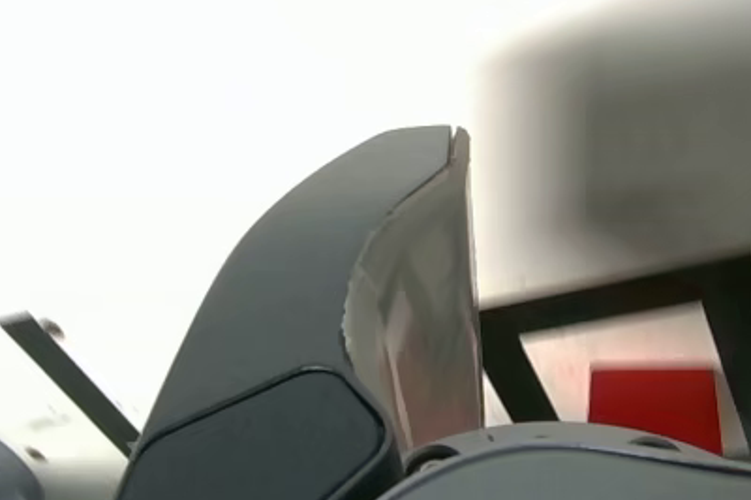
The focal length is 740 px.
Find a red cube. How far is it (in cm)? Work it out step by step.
Position in the image: (656, 405)
Edges: (590, 402), (718, 408)
Size in the image = sqrt((718 - 590)^2 + (408 - 402)^2) = 128 px
Physical size: about 4.1 cm
Depth = focal length * physical size / size in the image = 740 * 4.1 / 128 = 23.7 cm
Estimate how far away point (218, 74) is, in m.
0.214
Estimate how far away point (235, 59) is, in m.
0.210
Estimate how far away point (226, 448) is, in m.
0.068
